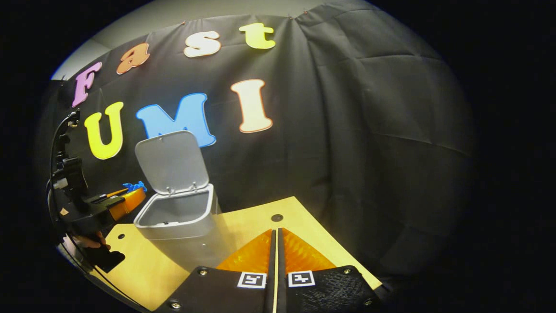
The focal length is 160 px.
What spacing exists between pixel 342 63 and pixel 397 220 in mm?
887

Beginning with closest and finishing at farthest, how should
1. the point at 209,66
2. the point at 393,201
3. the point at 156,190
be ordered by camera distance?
the point at 156,190, the point at 393,201, the point at 209,66

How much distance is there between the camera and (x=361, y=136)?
635mm

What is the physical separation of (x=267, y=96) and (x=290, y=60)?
0.30m

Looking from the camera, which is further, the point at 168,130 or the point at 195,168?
the point at 168,130

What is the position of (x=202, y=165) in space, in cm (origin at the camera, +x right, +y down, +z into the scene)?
(-21.5, 2.8, 40.4)

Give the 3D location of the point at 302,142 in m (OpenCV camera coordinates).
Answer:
(0.131, -0.087, 0.813)

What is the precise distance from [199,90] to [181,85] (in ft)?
0.34

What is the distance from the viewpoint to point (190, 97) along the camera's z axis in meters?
0.58

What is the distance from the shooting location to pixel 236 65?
0.63 metres

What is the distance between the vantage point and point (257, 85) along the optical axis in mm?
691

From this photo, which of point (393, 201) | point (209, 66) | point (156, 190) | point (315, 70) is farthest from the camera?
point (315, 70)

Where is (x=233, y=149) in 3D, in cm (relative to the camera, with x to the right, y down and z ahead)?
(-21.4, -3.9, 71.5)

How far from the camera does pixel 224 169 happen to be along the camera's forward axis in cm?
71.5

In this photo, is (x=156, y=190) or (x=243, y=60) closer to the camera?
(x=156, y=190)

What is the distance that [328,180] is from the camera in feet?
2.98

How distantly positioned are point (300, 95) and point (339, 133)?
1.008ft

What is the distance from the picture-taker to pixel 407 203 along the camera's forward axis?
44.7 cm

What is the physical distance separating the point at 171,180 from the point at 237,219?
37.8 centimetres

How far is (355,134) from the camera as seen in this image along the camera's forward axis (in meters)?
0.65

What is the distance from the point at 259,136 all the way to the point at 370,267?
45.66 inches

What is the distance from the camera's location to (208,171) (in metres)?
0.69

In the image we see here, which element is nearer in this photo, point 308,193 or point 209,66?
point 209,66
